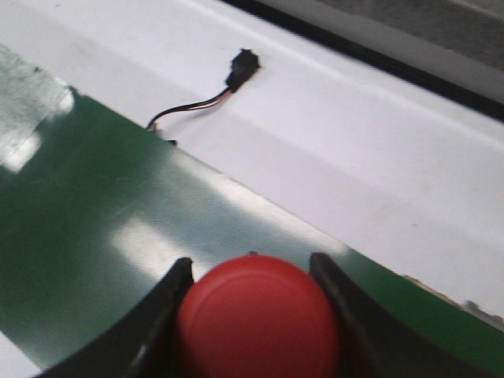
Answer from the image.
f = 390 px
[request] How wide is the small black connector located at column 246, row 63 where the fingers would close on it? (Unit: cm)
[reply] about 2.1 cm
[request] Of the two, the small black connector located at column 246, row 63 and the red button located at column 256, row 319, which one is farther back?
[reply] the small black connector
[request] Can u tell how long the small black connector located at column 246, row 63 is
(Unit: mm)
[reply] about 37 mm
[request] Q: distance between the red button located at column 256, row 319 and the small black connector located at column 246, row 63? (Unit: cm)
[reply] about 30.6 cm
